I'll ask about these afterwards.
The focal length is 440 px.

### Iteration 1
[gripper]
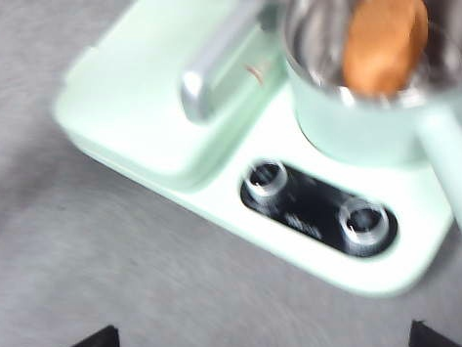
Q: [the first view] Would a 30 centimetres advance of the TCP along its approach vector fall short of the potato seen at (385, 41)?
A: No.

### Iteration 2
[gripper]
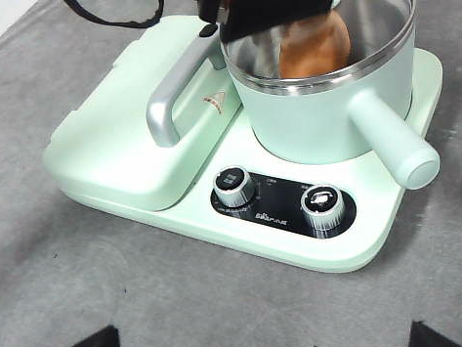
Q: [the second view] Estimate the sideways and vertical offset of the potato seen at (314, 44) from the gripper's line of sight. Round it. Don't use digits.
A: Right: four centimetres, up: nine centimetres.
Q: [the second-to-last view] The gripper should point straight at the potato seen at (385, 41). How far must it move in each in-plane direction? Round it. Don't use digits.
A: Right: eight centimetres, up: eight centimetres.
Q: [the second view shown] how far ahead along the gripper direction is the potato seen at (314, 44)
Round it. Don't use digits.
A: Twenty-nine centimetres.
